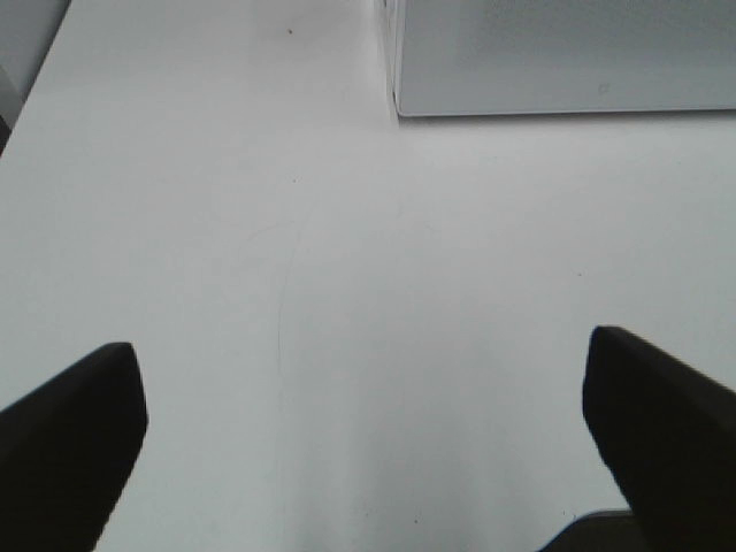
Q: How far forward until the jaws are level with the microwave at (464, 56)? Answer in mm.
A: 378
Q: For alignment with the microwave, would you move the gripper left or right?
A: right
